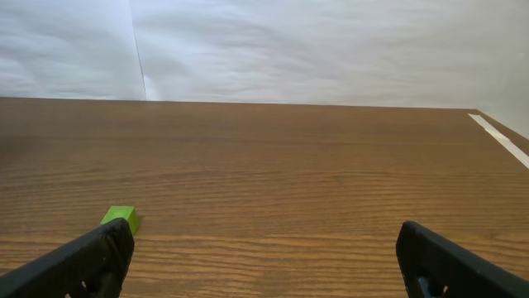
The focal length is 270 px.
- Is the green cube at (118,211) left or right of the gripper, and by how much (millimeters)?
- That's 167 millimeters to the left.
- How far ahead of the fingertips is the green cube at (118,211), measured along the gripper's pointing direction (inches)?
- Approximately 6.3 inches.
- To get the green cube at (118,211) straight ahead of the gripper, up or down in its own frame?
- Go down.
